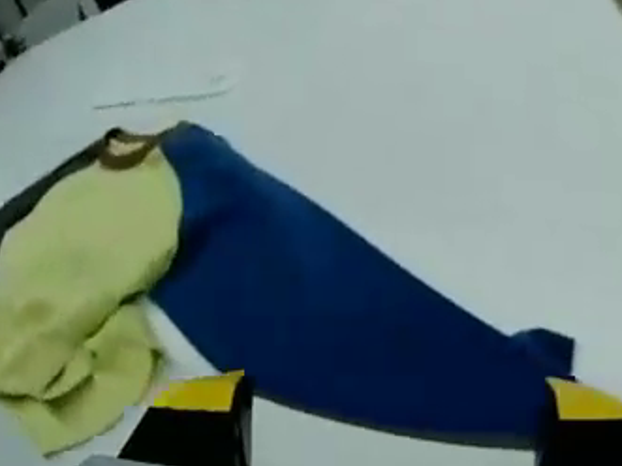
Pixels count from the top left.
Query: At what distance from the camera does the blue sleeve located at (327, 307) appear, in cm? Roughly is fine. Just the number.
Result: 23
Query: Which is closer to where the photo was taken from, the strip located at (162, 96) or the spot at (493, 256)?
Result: spot at (493, 256)
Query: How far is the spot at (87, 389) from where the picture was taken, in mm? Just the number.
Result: 244
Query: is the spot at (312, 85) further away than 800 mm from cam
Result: no
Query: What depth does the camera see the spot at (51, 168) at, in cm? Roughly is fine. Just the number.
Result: 47
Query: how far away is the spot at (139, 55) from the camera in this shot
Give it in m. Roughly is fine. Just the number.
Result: 0.63
